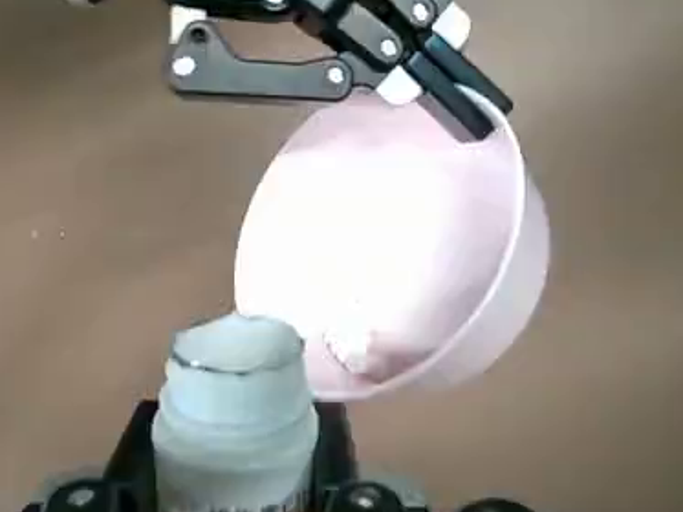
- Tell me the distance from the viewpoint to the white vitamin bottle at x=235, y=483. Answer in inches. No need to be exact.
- 5 in
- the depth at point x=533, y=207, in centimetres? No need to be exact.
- 23 cm
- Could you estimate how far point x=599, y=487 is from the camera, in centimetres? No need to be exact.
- 36 cm
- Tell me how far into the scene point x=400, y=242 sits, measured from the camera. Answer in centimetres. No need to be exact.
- 28 cm
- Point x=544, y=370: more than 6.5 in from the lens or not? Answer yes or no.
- yes
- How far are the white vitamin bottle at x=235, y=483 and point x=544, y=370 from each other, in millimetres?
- 296 mm
